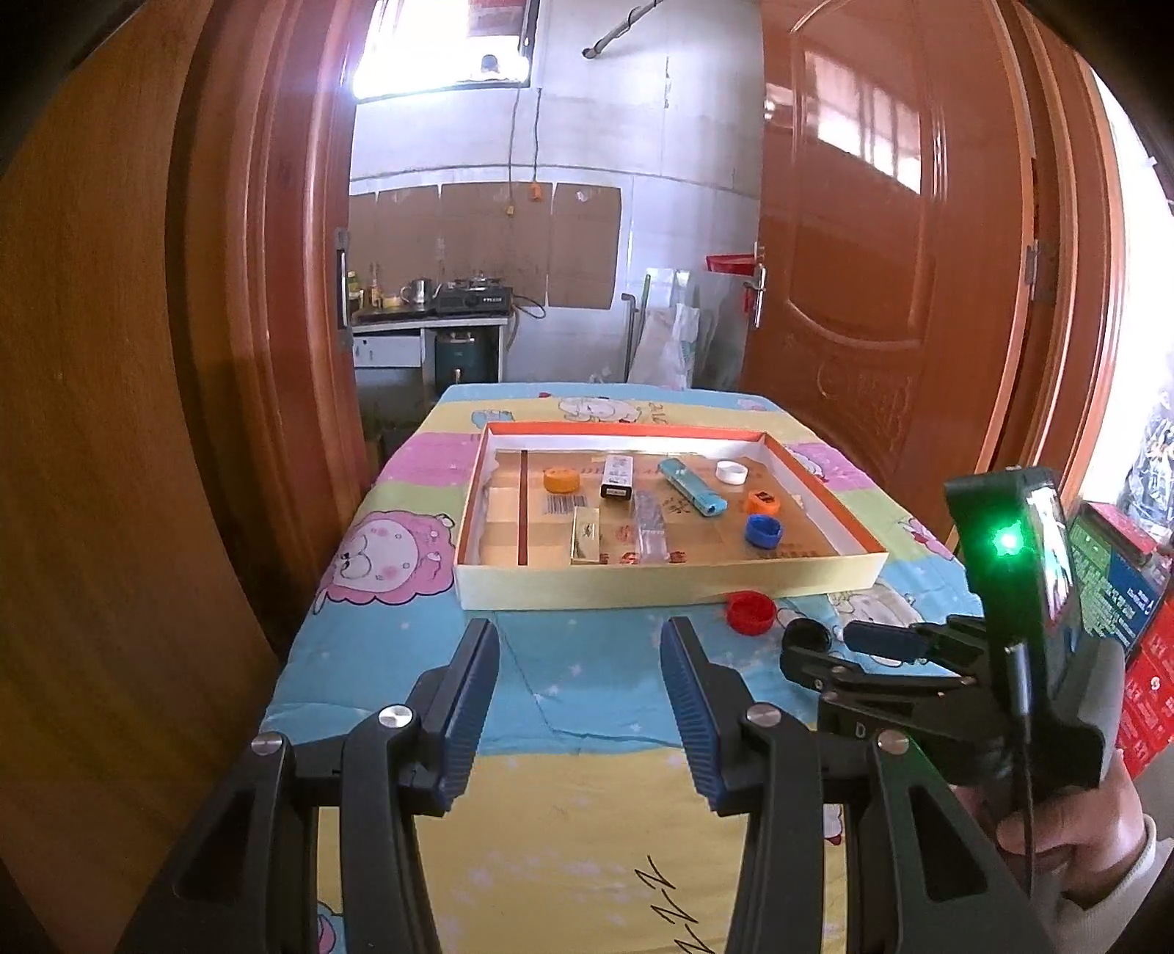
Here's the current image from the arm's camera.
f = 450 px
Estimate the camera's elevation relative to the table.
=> The camera is at 185 millimeters.
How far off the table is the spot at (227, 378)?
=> Its height is 136 millimeters.
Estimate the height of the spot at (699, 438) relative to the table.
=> Its height is 22 millimeters.
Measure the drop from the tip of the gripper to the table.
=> I'd estimate 87 millimeters.
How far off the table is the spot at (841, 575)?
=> It's 15 millimeters up.
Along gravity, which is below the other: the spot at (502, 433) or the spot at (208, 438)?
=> The spot at (502, 433) is lower.
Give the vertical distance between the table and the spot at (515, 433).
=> It's 20 millimeters up.
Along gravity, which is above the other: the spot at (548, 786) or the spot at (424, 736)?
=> The spot at (424, 736) is higher.
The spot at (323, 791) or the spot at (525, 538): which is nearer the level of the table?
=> The spot at (525, 538) is lower.
